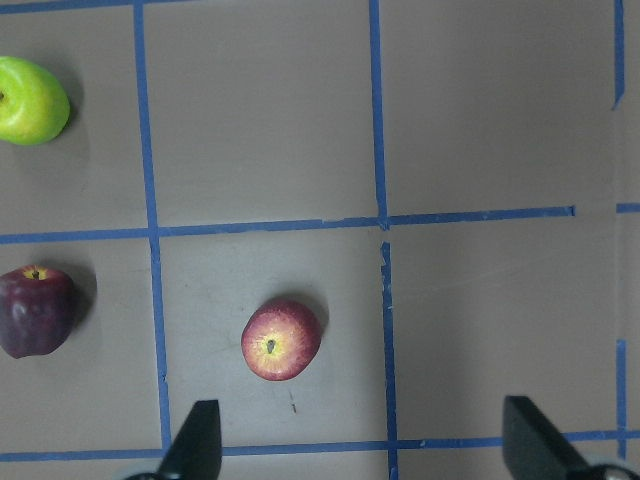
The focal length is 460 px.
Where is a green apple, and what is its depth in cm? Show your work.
Location: (34, 102)
Opposite edges: (34, 64), (34, 144)
Apparent span = 144 - 64 = 80 px
Real span ≈ 7.5 cm
Depth = focal length · real span / apparent span = 460 · 7.5 / 80 = 43.1 cm
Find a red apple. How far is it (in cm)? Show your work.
Location: (283, 332)
Opposite edges: (251, 369), (309, 310)
Apparent span = √((309 - 251)² + (369 - 310)²) = 83 px
Real span ≈ 7.7 cm
Depth = focal length · real span / apparent span = 460 · 7.7 / 83 = 42.7 cm
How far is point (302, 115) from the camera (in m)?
0.475
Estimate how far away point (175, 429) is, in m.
0.498
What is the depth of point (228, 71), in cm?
47.4
